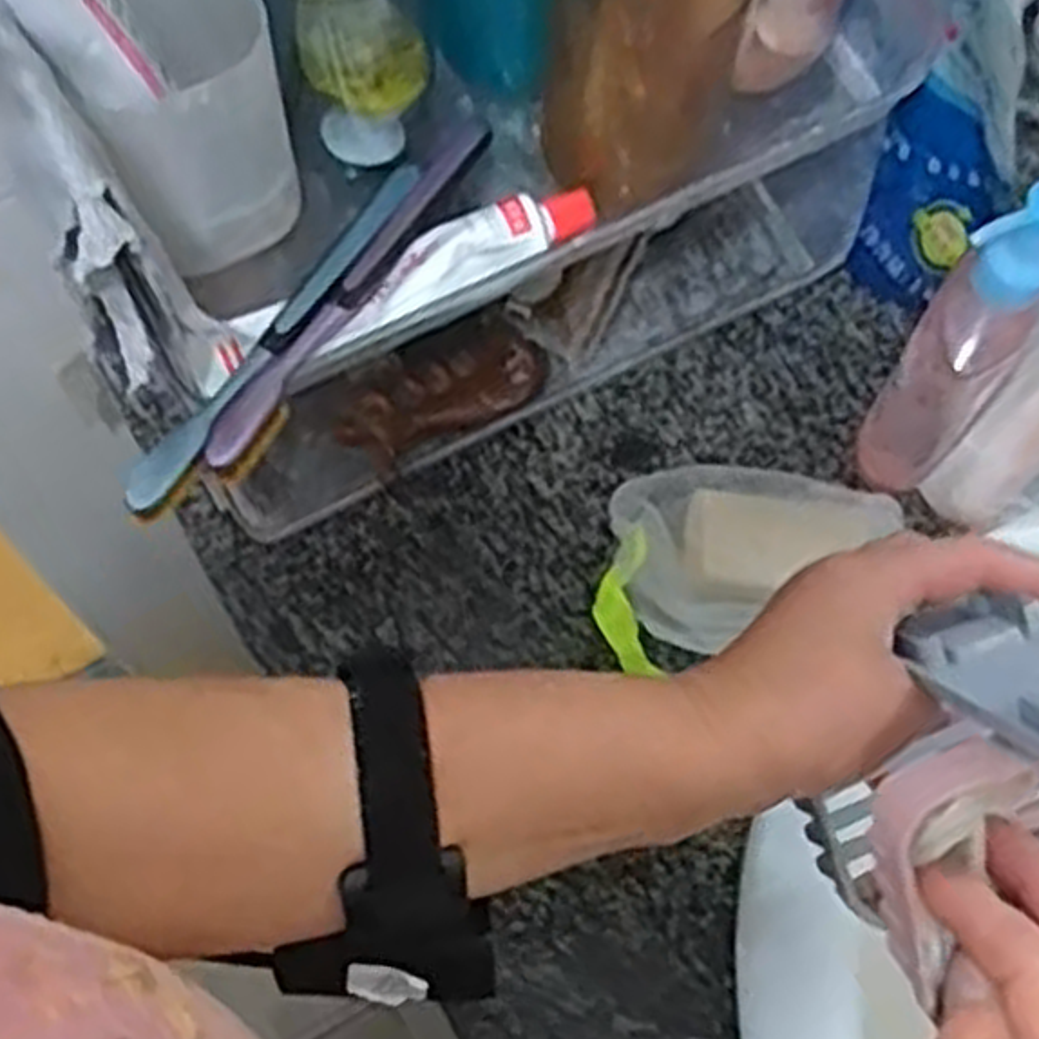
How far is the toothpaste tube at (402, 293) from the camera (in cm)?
50.9
